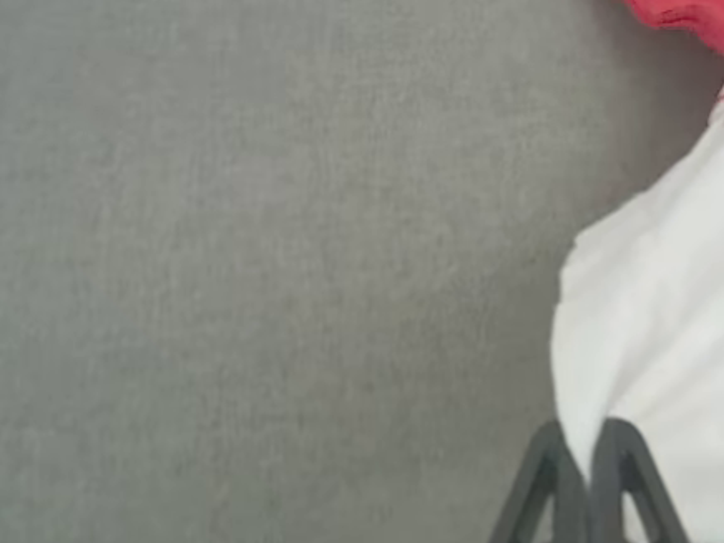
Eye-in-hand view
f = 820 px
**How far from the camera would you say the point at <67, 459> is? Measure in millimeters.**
284

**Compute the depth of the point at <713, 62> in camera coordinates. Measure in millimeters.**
311

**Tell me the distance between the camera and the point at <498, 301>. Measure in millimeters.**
277

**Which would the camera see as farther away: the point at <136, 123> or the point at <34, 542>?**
point at <136, 123>

